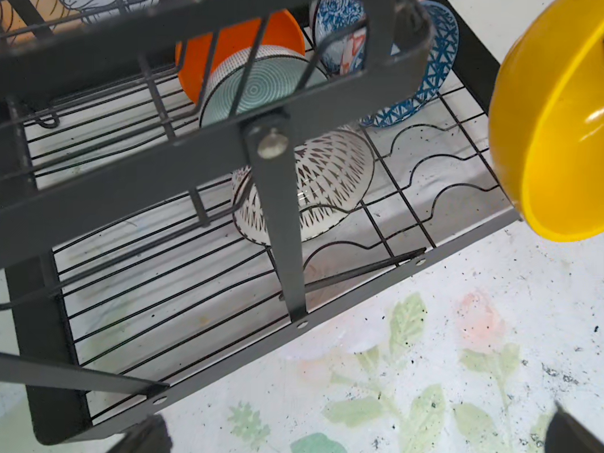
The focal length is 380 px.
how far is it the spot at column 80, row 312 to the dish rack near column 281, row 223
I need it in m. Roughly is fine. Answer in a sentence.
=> It's about 0.26 m.
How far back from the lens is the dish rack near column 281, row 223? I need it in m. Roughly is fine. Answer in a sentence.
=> The dish rack near column 281, row 223 sits about 0.14 m away.
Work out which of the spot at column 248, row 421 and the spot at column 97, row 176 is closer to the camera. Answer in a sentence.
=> The spot at column 97, row 176 is closer.
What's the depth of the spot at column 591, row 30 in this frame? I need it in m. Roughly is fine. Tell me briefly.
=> Estimated at 0.11 m.
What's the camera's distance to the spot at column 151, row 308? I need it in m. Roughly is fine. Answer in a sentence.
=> I'd say 0.33 m.
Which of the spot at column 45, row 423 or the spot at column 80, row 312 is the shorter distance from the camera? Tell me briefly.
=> The spot at column 45, row 423, I think.
